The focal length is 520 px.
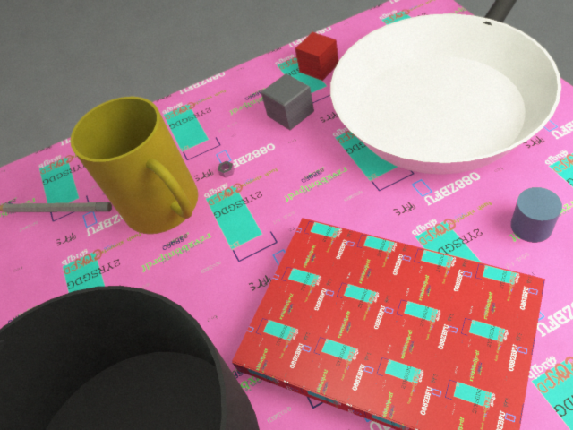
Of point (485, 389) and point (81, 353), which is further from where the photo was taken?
point (81, 353)

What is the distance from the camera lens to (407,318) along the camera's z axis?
1.388 ft

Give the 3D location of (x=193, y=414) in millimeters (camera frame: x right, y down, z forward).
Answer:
(-75, 162, 426)

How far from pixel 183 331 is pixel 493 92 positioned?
429mm

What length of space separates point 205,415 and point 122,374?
0.287ft

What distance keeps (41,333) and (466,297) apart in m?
0.334

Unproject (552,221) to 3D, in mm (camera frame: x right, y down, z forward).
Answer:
(233, 6, 441)

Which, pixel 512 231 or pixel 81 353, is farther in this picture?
pixel 512 231

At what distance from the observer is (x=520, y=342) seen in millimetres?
394

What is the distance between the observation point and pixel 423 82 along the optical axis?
0.611m

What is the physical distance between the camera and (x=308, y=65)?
2.123ft

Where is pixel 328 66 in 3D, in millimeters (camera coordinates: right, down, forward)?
(52, -186, 647)

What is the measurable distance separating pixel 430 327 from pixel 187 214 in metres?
0.247

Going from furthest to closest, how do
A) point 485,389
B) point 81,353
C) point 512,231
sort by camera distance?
point 512,231 > point 81,353 > point 485,389

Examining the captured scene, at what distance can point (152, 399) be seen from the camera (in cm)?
44.0

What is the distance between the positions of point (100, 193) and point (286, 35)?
4.617 feet

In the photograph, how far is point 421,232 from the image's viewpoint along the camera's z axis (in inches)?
19.44

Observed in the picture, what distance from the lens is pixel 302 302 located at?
0.449m

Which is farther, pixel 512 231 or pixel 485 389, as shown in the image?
pixel 512 231

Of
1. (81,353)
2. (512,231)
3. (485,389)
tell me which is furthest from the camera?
(512,231)

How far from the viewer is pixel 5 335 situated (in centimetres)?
37.7

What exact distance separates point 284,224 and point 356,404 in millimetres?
201

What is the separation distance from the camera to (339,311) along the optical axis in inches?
17.24
